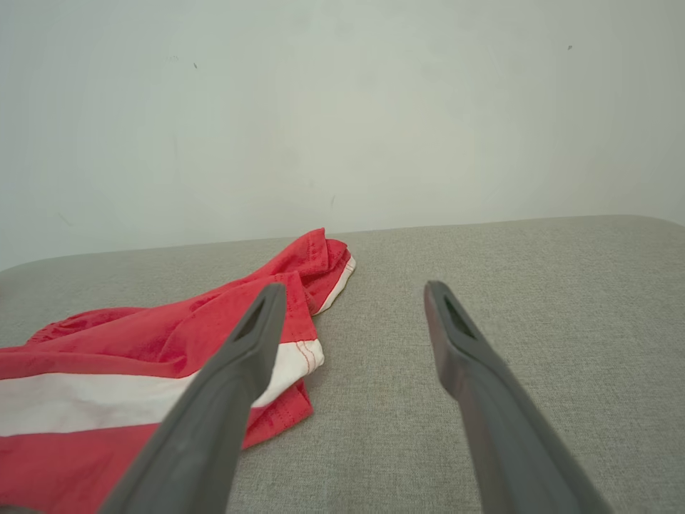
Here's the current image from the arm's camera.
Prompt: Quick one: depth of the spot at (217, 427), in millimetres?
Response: ~65 millimetres

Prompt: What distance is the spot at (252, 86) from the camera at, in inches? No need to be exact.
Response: ~23 inches

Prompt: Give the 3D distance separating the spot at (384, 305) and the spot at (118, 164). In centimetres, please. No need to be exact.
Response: ~64 centimetres

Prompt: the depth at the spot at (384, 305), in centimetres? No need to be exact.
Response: ~30 centimetres

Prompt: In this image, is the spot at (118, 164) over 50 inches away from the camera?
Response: no

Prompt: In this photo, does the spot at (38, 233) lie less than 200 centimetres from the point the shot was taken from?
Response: yes

